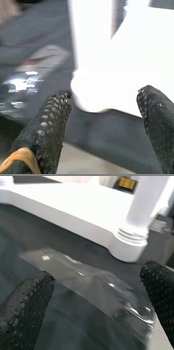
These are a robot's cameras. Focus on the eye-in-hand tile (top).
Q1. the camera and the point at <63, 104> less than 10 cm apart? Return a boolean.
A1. true

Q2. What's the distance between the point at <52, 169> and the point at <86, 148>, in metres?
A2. 0.151 m

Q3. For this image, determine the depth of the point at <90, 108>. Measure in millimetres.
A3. 223 mm

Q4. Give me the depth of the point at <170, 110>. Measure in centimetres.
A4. 6.7 cm

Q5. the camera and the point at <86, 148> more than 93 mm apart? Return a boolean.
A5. true

